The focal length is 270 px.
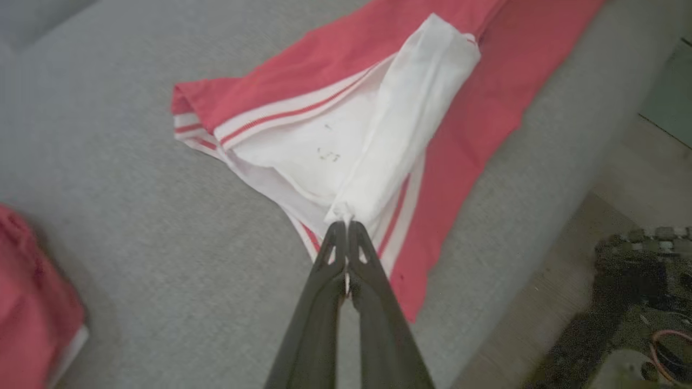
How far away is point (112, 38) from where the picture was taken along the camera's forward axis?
22.5 cm

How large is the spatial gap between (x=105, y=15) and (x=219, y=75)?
0.163 metres

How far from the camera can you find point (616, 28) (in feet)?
0.814

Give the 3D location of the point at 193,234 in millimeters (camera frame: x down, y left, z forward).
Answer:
(18, 96, 165)

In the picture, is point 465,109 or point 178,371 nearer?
point 178,371

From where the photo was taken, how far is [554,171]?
0.206 metres

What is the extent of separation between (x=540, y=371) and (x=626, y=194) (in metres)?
0.465

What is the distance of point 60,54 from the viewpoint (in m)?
0.224

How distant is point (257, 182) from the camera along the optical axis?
16.7 cm

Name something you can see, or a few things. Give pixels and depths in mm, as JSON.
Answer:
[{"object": "garment", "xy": [378, 124], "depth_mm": 128}]

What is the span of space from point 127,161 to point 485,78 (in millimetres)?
271

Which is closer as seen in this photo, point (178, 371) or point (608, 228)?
point (178, 371)

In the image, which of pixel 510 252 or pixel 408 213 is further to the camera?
pixel 510 252

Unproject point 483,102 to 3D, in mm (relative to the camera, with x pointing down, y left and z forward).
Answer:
(-78, -104, 196)

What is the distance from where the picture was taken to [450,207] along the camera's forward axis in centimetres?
17.4

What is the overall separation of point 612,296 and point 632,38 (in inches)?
16.45

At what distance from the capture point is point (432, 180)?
17.4cm

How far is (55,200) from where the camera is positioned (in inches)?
6.74
